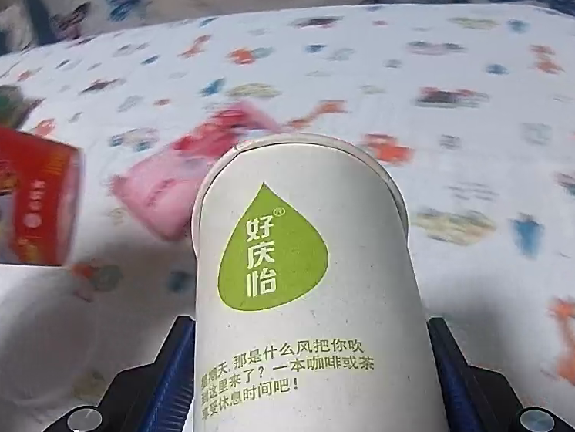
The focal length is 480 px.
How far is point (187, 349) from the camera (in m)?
0.100
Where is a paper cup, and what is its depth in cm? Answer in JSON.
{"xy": [321, 420], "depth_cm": 7.0}
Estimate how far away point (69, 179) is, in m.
0.181
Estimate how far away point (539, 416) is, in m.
0.073
